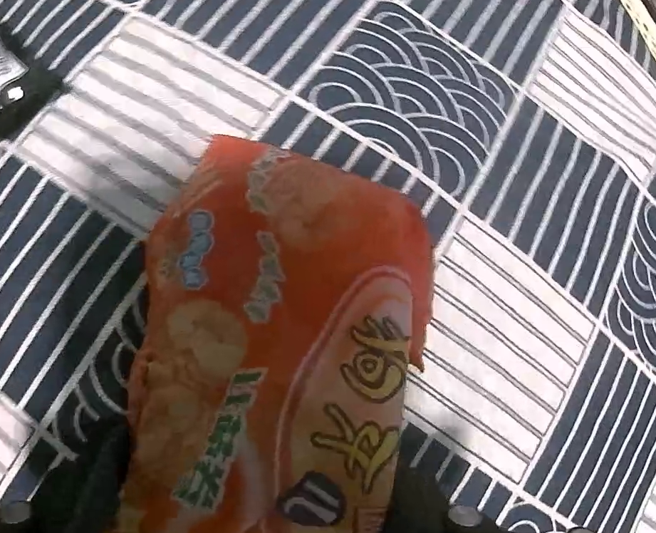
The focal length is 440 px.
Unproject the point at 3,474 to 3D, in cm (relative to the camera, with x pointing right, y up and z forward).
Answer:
(-10.4, -6.7, 10.3)

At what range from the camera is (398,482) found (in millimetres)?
91

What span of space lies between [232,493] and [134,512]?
0.084 feet

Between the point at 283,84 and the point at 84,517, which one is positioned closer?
the point at 84,517

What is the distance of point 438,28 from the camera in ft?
0.585

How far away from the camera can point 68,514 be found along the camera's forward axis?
6.2cm

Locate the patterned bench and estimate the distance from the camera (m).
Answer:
(507, 157), 0.169 m

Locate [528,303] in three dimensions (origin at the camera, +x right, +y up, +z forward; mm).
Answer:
(78, -12, 156)

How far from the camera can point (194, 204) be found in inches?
4.21

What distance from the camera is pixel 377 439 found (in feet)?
0.303

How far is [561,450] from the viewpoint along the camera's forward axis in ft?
0.470

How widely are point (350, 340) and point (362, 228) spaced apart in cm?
2.7

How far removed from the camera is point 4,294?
0.389ft

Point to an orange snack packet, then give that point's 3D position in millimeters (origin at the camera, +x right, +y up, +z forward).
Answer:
(279, 370), at (-10, -23, 94)

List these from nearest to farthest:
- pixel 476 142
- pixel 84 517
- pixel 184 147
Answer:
pixel 84 517 → pixel 184 147 → pixel 476 142

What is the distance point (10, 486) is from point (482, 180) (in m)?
0.204

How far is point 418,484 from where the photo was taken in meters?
0.090

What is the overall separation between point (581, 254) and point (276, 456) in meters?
0.150

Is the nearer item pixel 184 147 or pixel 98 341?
pixel 98 341
